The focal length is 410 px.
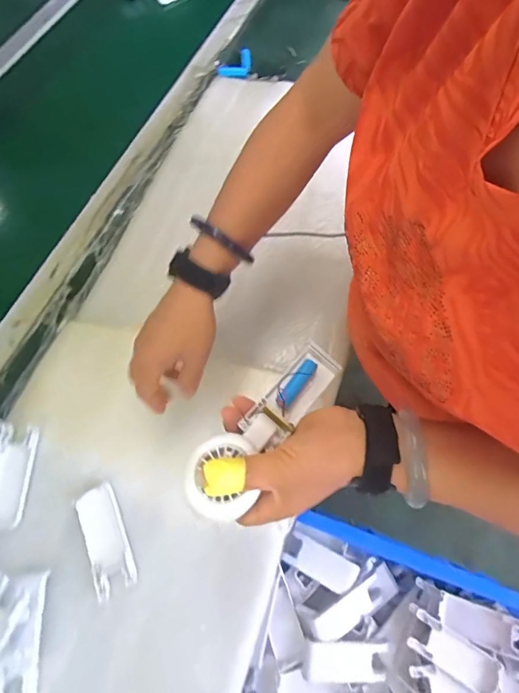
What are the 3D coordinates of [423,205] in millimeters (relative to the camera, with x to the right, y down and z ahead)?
(107, -92, 241)

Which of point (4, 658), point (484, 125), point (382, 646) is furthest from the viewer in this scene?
point (382, 646)

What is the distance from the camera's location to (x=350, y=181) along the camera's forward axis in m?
0.294

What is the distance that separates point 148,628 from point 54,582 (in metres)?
0.110

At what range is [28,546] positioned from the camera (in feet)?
1.670

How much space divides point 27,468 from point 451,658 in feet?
1.746

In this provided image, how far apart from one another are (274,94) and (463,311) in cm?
60.2

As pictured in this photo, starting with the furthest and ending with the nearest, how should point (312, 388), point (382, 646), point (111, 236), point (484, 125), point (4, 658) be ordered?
point (111, 236)
point (382, 646)
point (4, 658)
point (312, 388)
point (484, 125)

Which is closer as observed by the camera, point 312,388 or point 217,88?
point 312,388

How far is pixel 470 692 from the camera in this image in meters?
0.505

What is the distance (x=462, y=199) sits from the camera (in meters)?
0.220

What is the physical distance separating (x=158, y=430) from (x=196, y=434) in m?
0.045

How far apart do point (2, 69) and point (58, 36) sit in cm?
12.9

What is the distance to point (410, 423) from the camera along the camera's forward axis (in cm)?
31.9

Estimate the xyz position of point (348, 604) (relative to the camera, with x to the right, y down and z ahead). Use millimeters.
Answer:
(117, 309, 550)

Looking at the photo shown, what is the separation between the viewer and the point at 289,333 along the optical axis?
54.8 cm

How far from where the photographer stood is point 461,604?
53.4 centimetres

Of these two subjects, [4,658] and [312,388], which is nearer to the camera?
[312,388]

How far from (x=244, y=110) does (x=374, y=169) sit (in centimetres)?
47.4

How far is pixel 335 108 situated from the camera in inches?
13.11

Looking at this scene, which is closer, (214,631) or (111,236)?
(214,631)

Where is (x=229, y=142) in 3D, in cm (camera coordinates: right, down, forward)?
(-4.7, -34.0, 63.8)

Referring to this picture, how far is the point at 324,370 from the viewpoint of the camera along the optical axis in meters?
0.392
